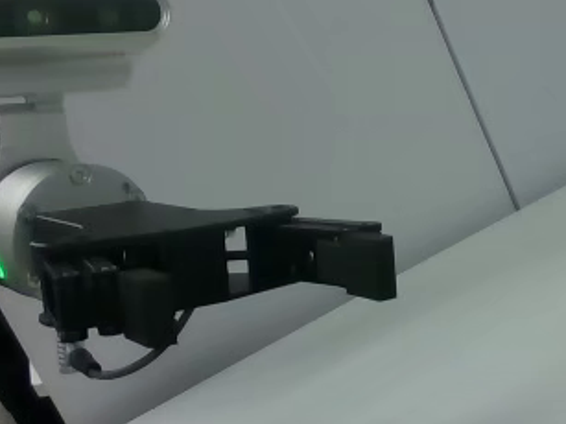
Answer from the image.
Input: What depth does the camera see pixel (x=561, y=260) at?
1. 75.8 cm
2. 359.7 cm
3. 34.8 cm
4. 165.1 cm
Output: 1. 75.8 cm
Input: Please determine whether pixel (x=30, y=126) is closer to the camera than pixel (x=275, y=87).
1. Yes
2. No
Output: 1. Yes
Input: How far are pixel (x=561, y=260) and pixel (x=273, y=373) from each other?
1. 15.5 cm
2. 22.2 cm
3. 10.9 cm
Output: 2. 22.2 cm
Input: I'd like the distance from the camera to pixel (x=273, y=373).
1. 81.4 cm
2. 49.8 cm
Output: 1. 81.4 cm
